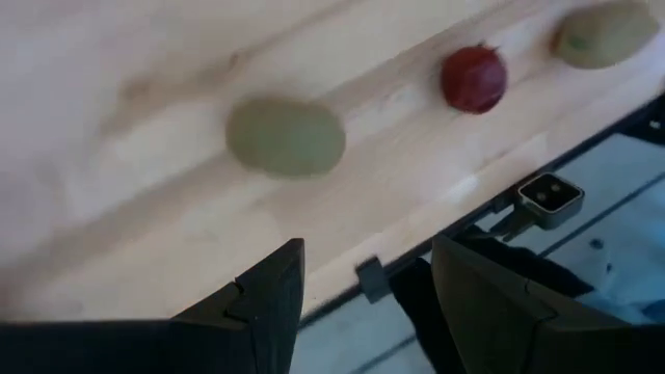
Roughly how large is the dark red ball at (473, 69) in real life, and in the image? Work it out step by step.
Physical size ≈ 4.5 cm
Edge pixels: (473, 46), (473, 113)
Size in pixels = 113 - 46 = 67 px
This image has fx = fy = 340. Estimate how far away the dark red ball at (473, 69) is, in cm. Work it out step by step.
Distance from the camera = focal length · physical size / size in pixels = 340 · 4.5 / 67 = 22.8 cm
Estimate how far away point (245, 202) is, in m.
0.245
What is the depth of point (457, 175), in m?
0.317
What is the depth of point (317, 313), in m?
0.332
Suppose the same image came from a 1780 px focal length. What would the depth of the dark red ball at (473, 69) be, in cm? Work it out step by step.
Distance from the camera = focal length · physical size / size in pixels = 1780 · 4.5 / 67 = 119.6 cm
